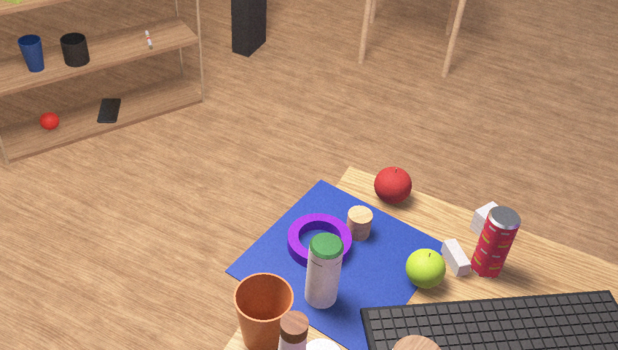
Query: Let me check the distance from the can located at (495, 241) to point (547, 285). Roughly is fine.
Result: 0.15 meters
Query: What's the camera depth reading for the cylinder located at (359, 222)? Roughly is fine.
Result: 1.12 meters
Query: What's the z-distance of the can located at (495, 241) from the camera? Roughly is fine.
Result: 1.05 meters
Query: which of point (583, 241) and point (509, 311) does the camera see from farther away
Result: point (583, 241)
